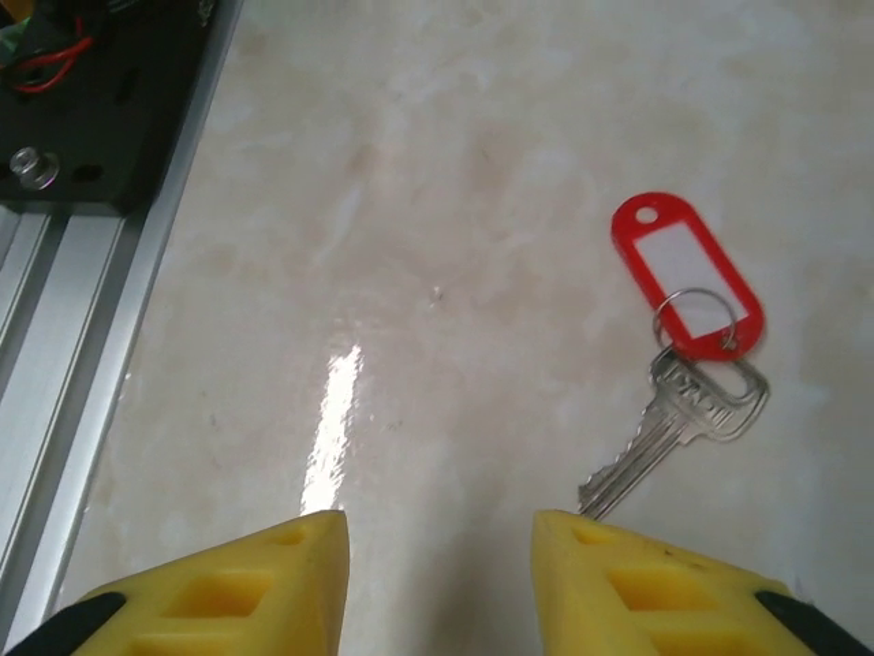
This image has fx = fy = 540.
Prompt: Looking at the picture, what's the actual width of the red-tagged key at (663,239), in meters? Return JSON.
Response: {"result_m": 0.022}

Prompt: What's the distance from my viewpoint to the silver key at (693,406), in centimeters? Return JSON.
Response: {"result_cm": 12.5}

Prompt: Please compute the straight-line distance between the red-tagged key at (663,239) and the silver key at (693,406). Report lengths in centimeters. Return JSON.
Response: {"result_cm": 4.3}

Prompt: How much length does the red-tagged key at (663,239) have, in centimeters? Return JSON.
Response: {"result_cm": 4.9}

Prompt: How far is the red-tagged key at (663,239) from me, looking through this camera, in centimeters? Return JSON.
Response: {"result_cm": 13.8}

